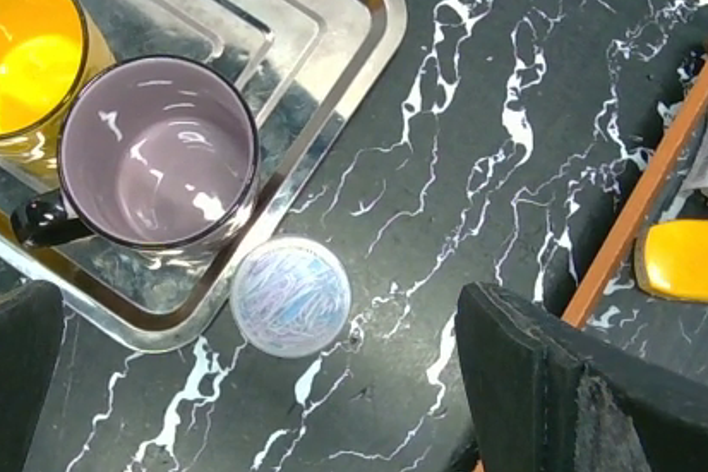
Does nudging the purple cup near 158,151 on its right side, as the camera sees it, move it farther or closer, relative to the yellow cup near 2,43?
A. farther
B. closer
B
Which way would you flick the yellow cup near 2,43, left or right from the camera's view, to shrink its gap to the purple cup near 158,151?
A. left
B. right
B
